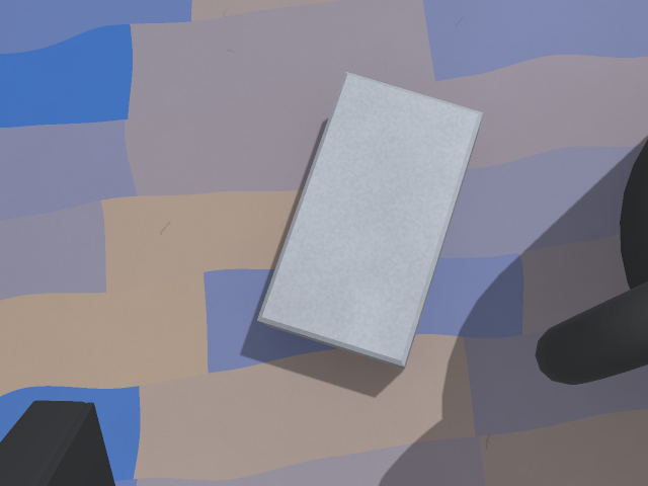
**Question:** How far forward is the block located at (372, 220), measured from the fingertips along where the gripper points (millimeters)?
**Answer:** Approx. 81 millimeters.

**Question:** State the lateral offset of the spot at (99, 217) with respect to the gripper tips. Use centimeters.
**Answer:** Left 7.8 centimeters.

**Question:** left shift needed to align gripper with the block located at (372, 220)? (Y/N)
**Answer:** Y.

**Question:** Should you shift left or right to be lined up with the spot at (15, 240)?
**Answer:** Left.

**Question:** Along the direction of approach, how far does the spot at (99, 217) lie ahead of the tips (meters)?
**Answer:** Approx. 0.096 meters.

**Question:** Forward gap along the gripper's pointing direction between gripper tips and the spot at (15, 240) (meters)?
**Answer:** Approx. 0.091 meters.

